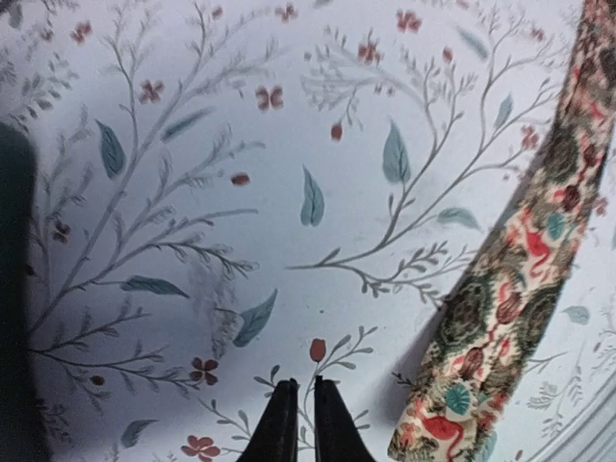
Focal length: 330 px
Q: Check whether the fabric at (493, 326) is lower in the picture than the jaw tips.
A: No.
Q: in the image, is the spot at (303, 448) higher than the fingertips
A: No.
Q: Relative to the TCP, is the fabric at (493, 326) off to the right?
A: Yes.
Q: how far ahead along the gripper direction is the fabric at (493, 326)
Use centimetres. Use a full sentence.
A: Measured along the approach axis, the fingertips are short of the fabric at (493, 326) by 4.1 cm.
